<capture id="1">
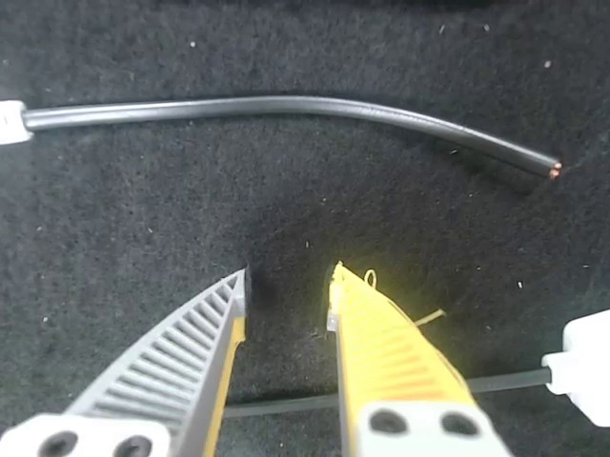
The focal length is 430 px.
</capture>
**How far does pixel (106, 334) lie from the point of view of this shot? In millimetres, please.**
128 mm

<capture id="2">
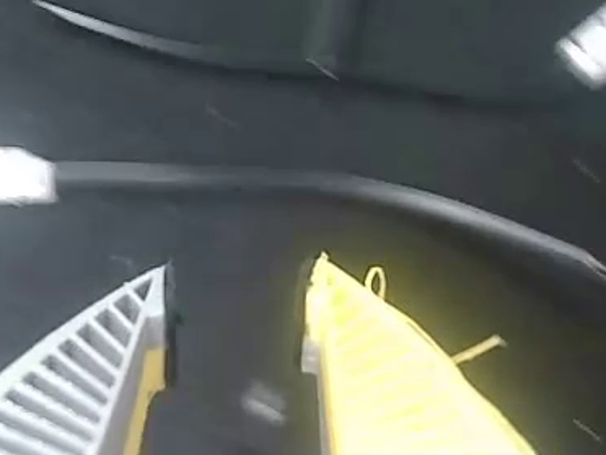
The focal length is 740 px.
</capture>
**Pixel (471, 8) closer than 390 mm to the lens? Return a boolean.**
True

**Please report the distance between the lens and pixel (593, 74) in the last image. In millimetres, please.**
190 mm

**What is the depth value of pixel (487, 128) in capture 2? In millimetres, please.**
187 mm

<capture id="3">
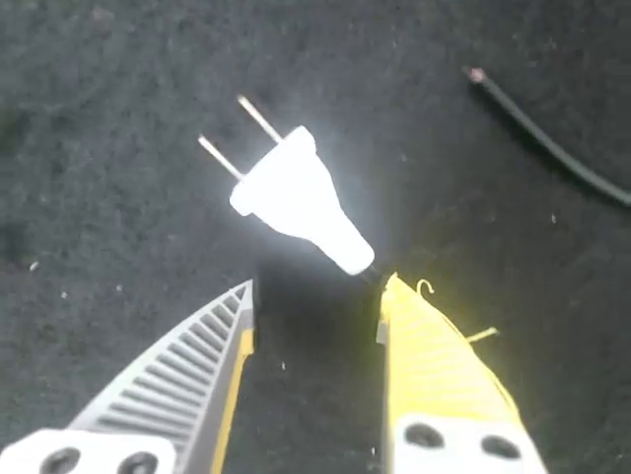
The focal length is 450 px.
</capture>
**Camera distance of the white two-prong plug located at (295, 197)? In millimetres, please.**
120 mm

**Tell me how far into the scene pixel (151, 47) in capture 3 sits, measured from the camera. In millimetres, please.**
107 mm

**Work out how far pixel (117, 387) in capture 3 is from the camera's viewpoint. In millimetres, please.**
86 mm

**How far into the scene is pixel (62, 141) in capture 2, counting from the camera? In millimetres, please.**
175 mm

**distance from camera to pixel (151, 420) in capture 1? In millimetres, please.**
74 mm

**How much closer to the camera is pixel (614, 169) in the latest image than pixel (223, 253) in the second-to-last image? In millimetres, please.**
61 mm

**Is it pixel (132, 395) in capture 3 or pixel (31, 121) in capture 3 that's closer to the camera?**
Pixel (132, 395) in capture 3

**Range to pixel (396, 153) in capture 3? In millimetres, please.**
117 mm

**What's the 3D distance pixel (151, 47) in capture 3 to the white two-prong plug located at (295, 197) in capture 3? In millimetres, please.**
50 mm

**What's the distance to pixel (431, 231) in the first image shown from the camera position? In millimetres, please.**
125 mm

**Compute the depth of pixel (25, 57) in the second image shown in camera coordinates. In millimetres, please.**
175 mm

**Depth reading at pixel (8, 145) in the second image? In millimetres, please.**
174 mm

